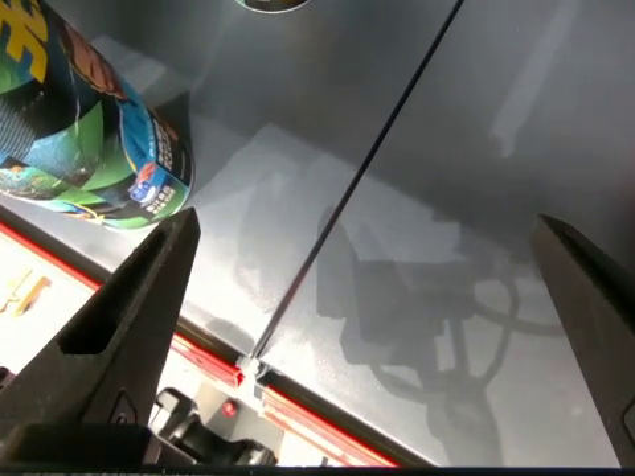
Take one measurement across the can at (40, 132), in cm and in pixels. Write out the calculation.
Actual size ≈ 6.2 cm
Opposite edges: (19, 197), (75, 29)
Size in pixels = √((75 - 19)² + (197 - 29)²) = 177 px
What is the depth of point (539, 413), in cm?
22.7
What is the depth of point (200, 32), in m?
0.287
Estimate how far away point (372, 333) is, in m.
0.240
